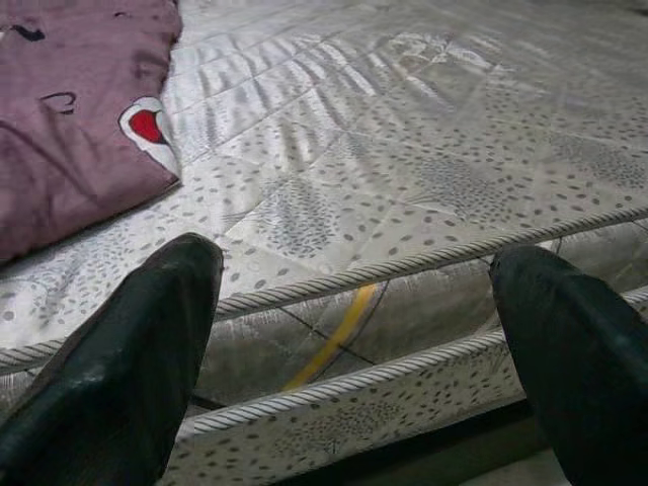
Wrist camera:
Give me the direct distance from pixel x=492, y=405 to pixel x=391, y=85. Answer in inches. 16.3 inches
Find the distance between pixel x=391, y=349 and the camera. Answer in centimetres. 29.3 centimetres
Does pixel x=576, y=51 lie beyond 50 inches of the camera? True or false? false
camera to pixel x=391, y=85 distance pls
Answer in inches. 22.2 inches
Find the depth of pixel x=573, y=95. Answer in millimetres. 539 millimetres
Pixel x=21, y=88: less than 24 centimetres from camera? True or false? false
